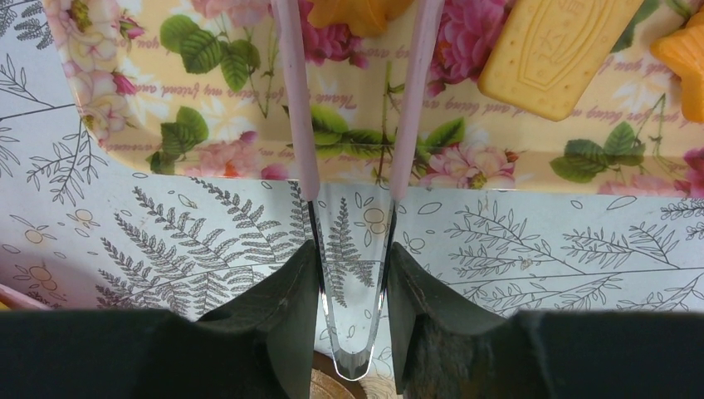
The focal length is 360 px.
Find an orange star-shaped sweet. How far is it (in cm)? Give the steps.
Position in the image: (360, 16)
Edge pixels: (308, 18), (394, 18)
Apparent span = 394 − 308 = 86 px
True span ≈ 2.9 cm
Depth = focal length × true span ÷ apparent span = 360 × 2.9 ÷ 86 = 12.1 cm
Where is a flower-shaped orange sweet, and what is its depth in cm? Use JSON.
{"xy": [678, 49], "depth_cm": 11.0}
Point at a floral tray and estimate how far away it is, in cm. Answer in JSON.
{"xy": [172, 61], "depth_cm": 13.3}
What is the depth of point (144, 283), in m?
0.187
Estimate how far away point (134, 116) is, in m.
0.143
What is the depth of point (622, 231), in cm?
15.5
